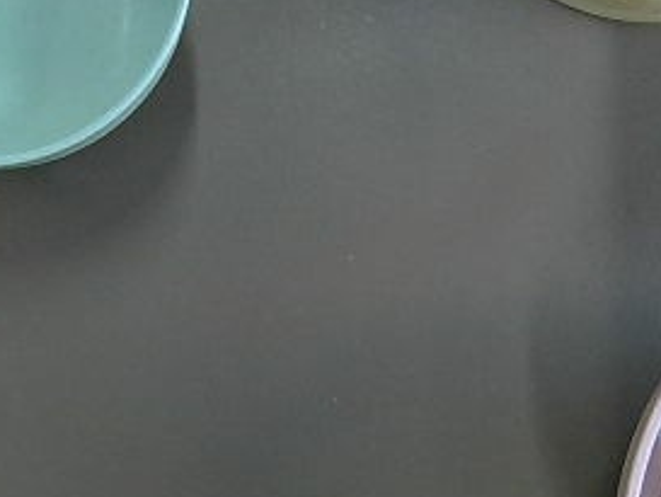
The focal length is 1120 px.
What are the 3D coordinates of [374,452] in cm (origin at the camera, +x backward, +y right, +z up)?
(-39.1, 1.5, -7.1)

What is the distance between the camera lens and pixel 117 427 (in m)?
0.392

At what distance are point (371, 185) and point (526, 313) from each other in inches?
2.79

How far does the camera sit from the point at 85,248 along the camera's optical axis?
1.316 ft

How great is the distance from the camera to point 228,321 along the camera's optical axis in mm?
398

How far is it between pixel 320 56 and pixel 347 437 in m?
0.137

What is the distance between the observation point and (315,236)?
15.82 inches

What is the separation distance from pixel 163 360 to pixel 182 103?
0.307 feet

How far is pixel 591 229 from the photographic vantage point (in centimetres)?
40.2

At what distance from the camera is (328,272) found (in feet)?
1.313

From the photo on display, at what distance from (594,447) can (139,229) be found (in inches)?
6.99

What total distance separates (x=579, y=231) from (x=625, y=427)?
70 millimetres

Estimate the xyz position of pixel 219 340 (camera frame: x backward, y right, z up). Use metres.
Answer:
(-0.397, -0.040, -0.033)

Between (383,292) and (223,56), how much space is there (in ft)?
0.339

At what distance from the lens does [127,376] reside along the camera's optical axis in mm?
394

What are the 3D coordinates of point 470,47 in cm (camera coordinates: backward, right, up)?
(-41.2, 5.0, 7.1)

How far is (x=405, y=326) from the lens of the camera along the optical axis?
397mm

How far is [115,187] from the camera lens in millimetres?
404
